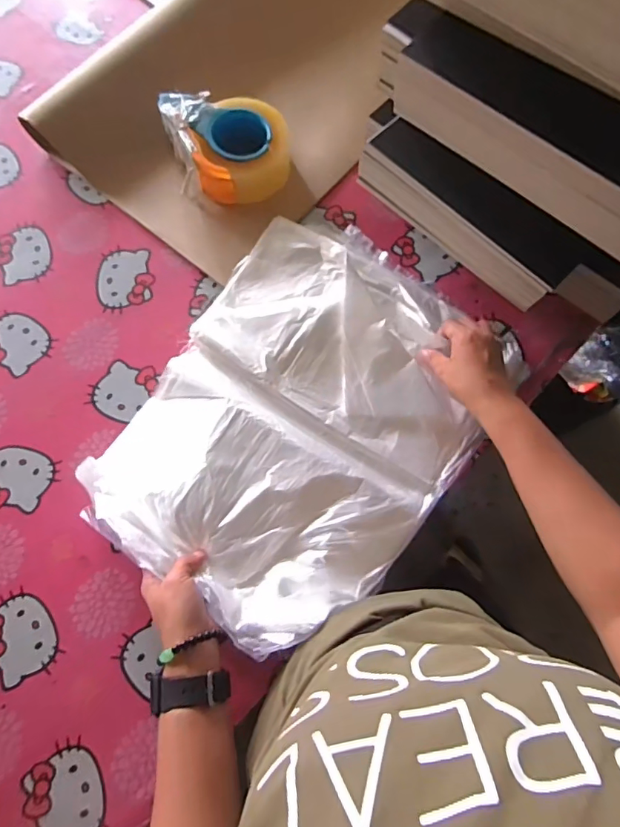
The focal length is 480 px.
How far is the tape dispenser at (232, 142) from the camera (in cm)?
62.7
